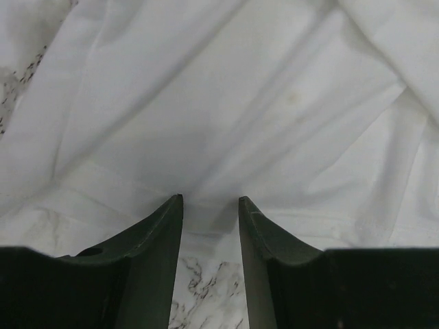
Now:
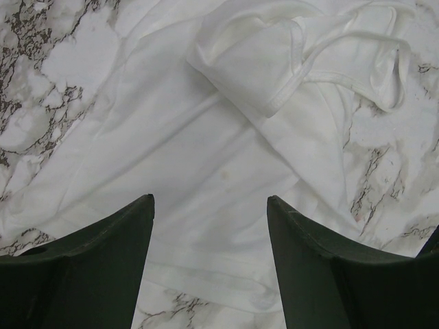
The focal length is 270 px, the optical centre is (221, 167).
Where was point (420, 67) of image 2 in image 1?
out of view
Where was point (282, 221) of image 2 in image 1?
on the gripper
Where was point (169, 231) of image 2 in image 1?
hidden
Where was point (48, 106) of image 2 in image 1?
out of view
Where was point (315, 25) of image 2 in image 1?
out of view
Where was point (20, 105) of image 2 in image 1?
out of view
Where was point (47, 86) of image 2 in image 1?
out of view
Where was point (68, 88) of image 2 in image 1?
out of view
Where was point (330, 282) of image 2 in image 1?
on the gripper
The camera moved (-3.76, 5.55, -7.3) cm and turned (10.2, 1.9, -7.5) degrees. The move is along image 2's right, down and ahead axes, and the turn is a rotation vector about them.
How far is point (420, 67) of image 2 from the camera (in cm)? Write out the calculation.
Same point in image 1: out of view, so can't triangulate
Depth by eye ≈ 24.7 cm
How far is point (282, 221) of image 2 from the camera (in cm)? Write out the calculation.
Same point in image 1: it moves with the camera, so can't triangulate
Depth by eye ≈ 11.6 cm
